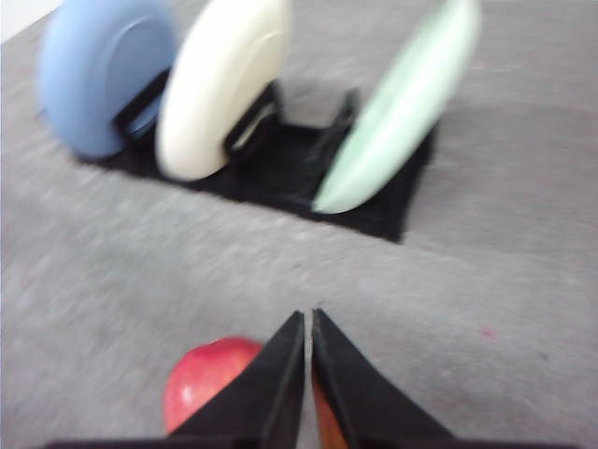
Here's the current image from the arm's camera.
Depth reading at the pomegranate seen at (204,379)?
(1) 10.5 in
(2) 19.7 in

1

What depth does the camera see the white plate seen at (220,84) at?
(1) 12.0 in
(2) 7.0 in

1

which one closer to camera, the spot at (363,401) or the spot at (261,270)?
(1) the spot at (261,270)
(2) the spot at (363,401)

2

Is the spot at (123,341) in excess of 34 in from the lens?
(1) No
(2) Yes

1

Which object has the greater depth, the spot at (403,150) or the spot at (448,201)?
(1) the spot at (448,201)
(2) the spot at (403,150)

1

Quick one: depth of the spot at (42,291)?
(1) 27.3 in
(2) 16.9 in

2

